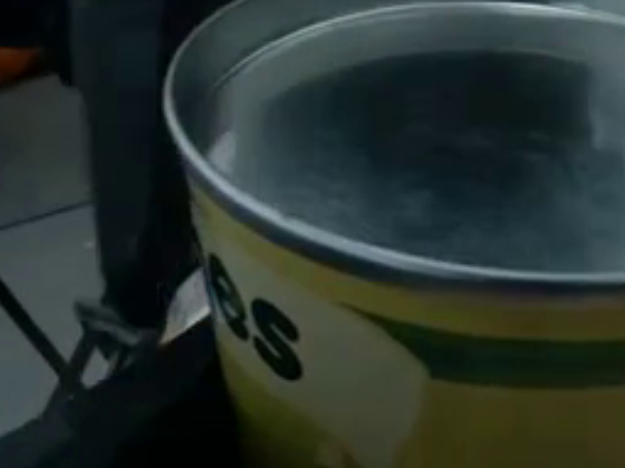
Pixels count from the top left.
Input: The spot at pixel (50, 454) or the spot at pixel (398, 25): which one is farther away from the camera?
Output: The spot at pixel (398, 25)
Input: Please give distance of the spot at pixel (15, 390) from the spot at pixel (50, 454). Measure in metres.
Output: Approx. 2.335 m
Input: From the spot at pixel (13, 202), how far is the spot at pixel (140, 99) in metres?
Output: Approx. 3.398 m
